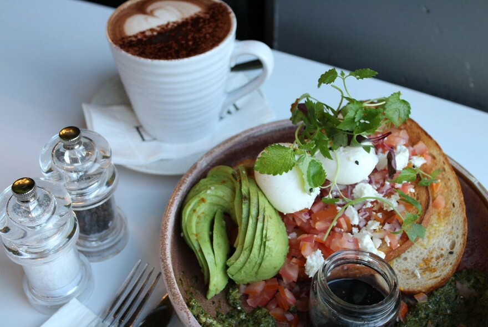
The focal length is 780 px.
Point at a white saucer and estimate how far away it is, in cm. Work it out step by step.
Location: (163, 165)
Endpoints: (85, 117), (268, 121)
Size in pixels = √((268 - 85)² + (121 - 117)²) = 183 px
Actual size ≈ 15.0 cm
Distance from the camera = focal length · actual size / size in pixels = 780 · 15.0 / 183 = 63.9 cm
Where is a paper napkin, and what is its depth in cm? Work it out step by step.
Location: (156, 149)
Endpoints: (89, 128), (274, 116)
Size in pixels = √((274 - 89)² + (128 - 116)²) = 185 px
Actual size ≈ 14.7 cm
Distance from the camera = focal length · actual size / size in pixels = 780 · 14.7 / 185 = 62.0 cm
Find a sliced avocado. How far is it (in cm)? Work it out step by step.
Location: (210, 224)
Endpoints: (209, 297), (212, 169)
Size in pixels = √((212 - 209)² + (297 - 169)²) = 128 px
Actual size ≈ 8.3 cm
Distance from the camera = focal length · actual size / size in pixels = 780 · 8.3 / 128 = 50.6 cm
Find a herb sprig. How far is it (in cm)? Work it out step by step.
Location: (331, 127)
Endpoints: (261, 172), (398, 92)
Size in pixels = √((398 - 261)² + (172 - 92)²) = 159 px
Actual size ≈ 10.2 cm
Distance from the camera = focal length · actual size / size in pixels = 780 · 10.2 / 159 = 50.0 cm
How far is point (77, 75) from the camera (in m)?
0.685
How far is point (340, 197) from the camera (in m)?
0.512
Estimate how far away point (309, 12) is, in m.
0.836
